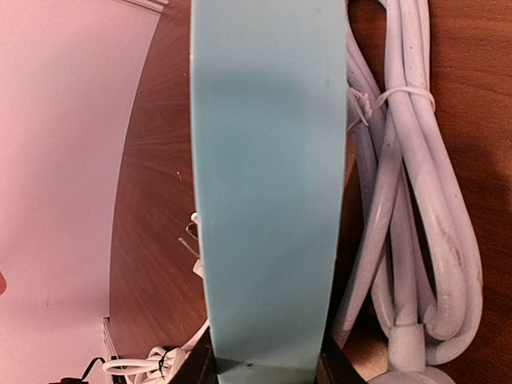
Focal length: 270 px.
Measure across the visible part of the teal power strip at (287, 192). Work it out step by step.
Physical span ≈ 3.0 cm
Opposite edges: (195, 192), (342, 192)
Apparent span = 342 − 195 = 147 px
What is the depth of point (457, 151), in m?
0.078
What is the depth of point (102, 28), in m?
0.408
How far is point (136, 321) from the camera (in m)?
0.322
